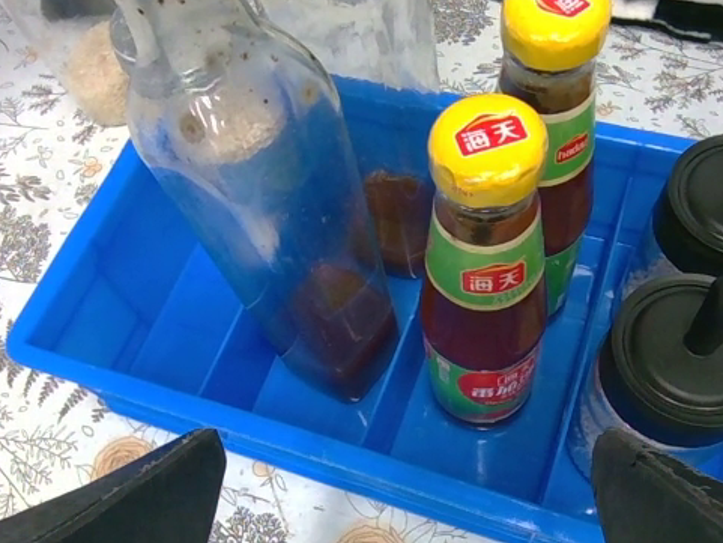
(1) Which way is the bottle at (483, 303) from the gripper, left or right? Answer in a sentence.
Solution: To center on the bottle at (483, 303), the arm must translate right.
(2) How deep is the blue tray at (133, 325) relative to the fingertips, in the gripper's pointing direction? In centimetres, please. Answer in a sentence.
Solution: Along the gripper's pointing direction, the blue tray at (133, 325) lies ahead of the fingertips by 17.2 cm.
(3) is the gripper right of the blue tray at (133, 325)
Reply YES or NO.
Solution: YES
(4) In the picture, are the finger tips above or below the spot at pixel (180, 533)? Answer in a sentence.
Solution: In the picture, the finger tips are above the spot at pixel (180, 533).
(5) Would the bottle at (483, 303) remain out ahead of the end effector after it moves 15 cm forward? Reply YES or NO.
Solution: NO
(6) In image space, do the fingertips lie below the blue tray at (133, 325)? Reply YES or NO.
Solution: YES.
